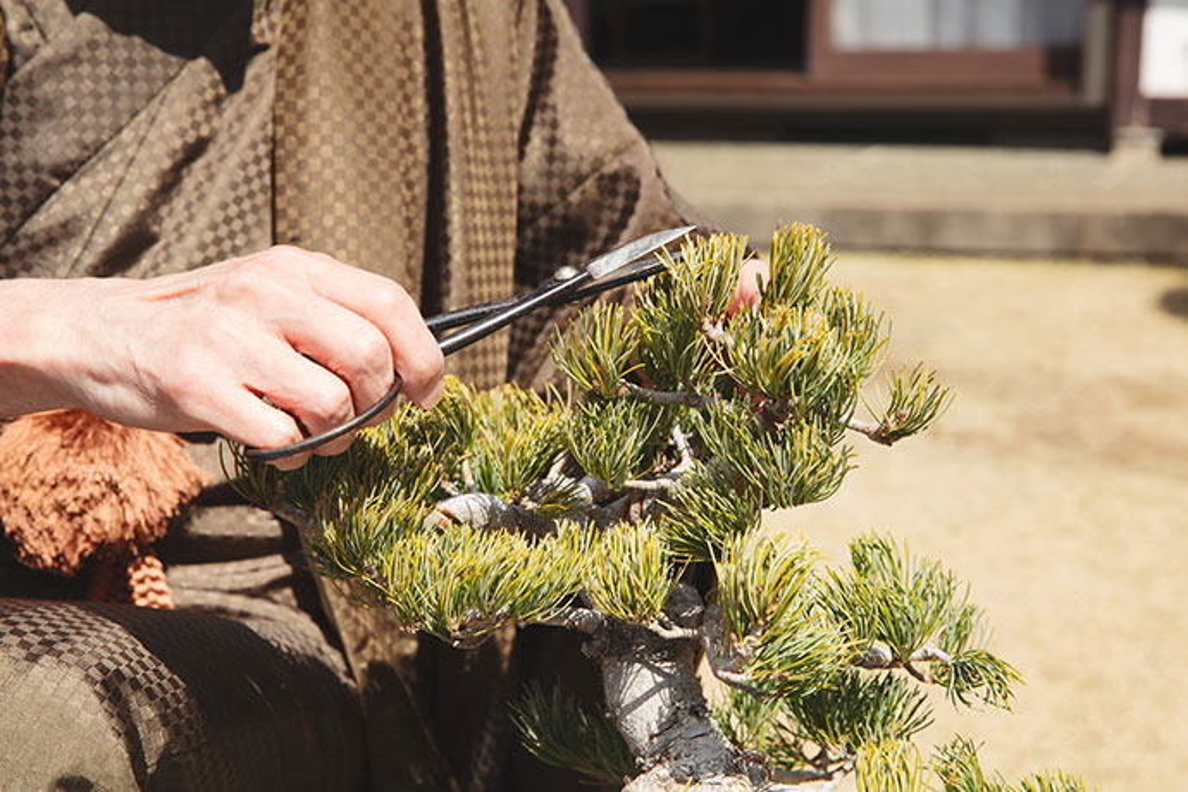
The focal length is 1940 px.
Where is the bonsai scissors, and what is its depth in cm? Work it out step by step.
Location: (508, 312)
Edge pixels: (250, 457), (694, 226)
Size in the image = √((694 − 250)² + (457 − 226)²) = 500 px
True size ≈ 17.0 cm
Distance from the camera = focal length × true size / size in the image = 1940 × 17.0 / 500 = 66.0 cm
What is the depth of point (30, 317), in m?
0.651
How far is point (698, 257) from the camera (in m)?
0.623
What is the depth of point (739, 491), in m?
0.636
